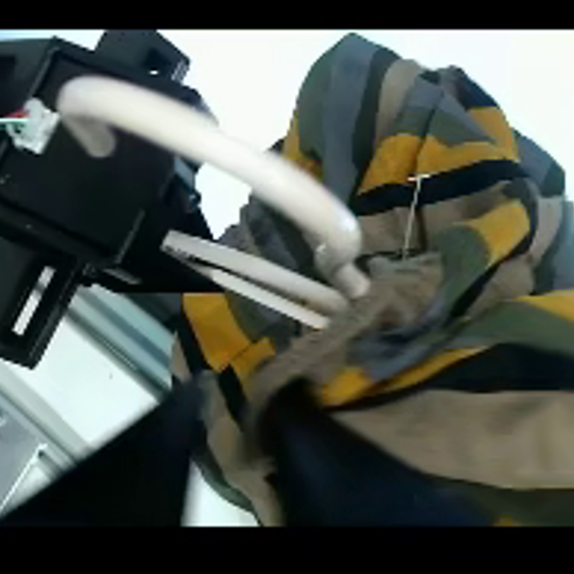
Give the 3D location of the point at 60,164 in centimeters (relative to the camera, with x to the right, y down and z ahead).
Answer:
(-7.1, -3.8, 20.9)

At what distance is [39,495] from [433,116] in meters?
0.331

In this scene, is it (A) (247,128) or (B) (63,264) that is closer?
(B) (63,264)

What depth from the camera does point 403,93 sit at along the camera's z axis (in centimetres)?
42.1

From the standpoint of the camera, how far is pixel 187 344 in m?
0.457

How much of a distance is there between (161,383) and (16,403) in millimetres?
133

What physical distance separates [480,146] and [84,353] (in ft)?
1.051

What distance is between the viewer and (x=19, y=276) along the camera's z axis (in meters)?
0.239

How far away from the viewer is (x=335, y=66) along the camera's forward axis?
44.6cm

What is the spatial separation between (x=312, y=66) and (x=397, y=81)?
0.200 feet

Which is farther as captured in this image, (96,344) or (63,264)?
(96,344)

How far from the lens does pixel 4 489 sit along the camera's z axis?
52.9 centimetres

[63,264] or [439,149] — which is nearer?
[63,264]

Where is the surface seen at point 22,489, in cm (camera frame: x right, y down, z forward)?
(-21.3, 16.4, 52.7)

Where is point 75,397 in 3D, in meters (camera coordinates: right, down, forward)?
(-0.166, 0.087, 0.518)

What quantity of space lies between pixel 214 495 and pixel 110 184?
32.6 centimetres

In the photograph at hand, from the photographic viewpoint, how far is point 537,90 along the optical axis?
1.429 ft

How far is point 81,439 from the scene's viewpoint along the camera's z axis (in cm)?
51.6

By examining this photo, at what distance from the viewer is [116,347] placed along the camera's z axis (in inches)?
20.04

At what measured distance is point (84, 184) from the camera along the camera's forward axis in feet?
0.689

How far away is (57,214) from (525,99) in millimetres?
328
